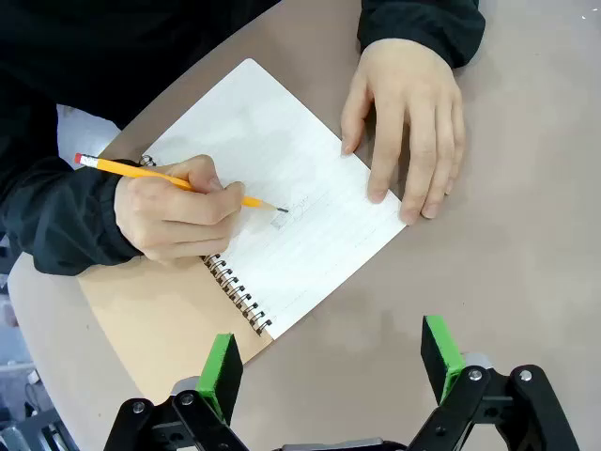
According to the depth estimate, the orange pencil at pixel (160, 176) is 8.2 in from the camera.
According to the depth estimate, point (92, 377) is 11.1 in from the camera.
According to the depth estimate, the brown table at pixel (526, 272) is 8.5 in from the camera.
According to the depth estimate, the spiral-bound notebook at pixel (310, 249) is 9.9 in from the camera.
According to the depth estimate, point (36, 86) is 9.9 in from the camera.
